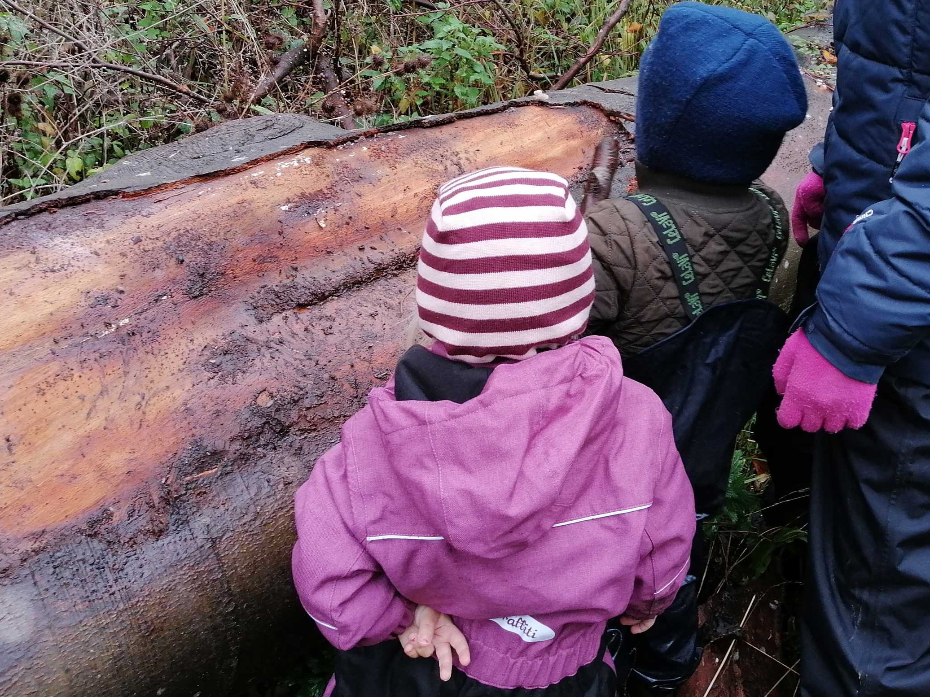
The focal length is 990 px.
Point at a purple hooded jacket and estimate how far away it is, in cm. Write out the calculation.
Location: (501, 514)
Edge pixels: (293, 559), (682, 477)
Size in pixels = sqrt((682 - 293)**2 + (559 - 477)**2) = 398 px
Actual size ~ 38.4 cm
Distance from the camera = focal length * actual size / size in pixels = 990 * 38.4 / 398 = 95.5 cm
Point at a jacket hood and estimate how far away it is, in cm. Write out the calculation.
Location: (505, 445)
Edge pixels: (397, 501), (623, 377)
Size in pixels = sqrt((623 - 397)**2 + (501 - 377)**2) = 258 px
Actual size ~ 23.7 cm
Distance from the camera = focal length * actual size / size in pixels = 990 * 23.7 / 258 = 90.9 cm
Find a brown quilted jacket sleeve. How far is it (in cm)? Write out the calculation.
Location: (609, 262)
Edge pixels: (605, 330), (610, 200)
Size in pixels = sqrt((610 - 605)**2 + (330 - 200)**2) = 130 px
Actual size ~ 15.5 cm
Distance from the camera = focal length * actual size / size in pixels = 990 * 15.5 / 130 = 118.0 cm
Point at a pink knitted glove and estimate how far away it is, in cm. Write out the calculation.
Location: (818, 390)
Edge pixels: (777, 359), (863, 424)
Size in pixels = sqrt((863 - 777)**2 + (424 - 359)**2) = 108 px
Actual size ~ 11.6 cm
Distance from the camera = focal length * actual size / size in pixels = 990 * 11.6 / 108 = 106.3 cm
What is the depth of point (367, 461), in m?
0.955
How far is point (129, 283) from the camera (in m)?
1.226
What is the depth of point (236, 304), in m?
1.246
